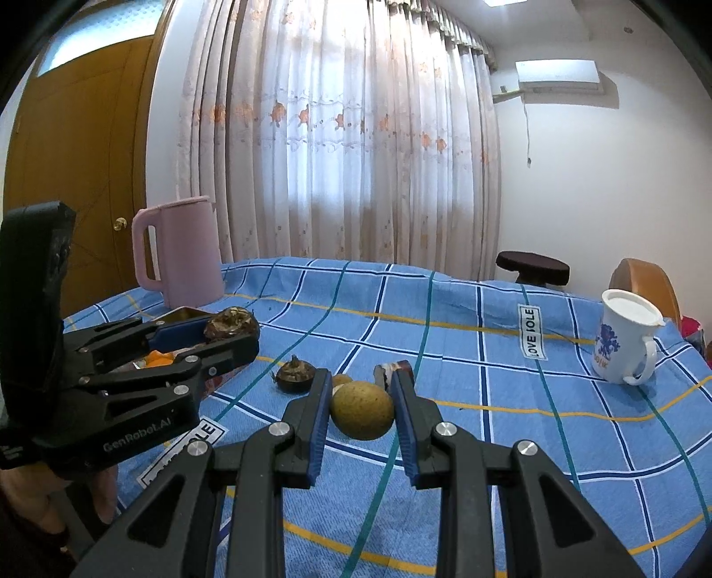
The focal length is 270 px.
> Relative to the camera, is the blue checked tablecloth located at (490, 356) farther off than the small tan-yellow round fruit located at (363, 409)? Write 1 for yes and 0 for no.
1
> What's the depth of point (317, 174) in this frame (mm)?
About 1224 mm
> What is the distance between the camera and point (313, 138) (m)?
About 1.133 m
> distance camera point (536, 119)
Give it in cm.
About 160.3 cm
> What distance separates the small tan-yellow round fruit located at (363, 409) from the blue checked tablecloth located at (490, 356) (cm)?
About 26.1 cm
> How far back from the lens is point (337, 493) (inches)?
About 6.0 in
